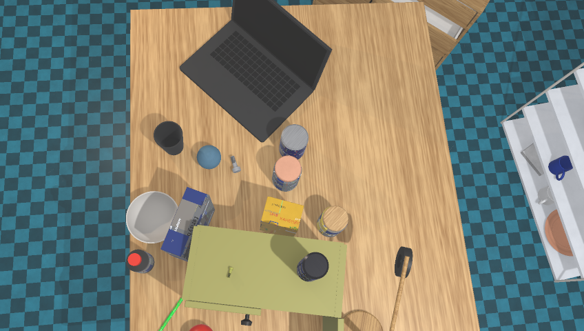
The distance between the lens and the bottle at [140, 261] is 4.0 feet.
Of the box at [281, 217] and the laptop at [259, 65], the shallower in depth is the box.
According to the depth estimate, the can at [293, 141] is 4.3 feet from the camera.
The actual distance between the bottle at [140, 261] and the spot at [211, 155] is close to 1.1 feet.
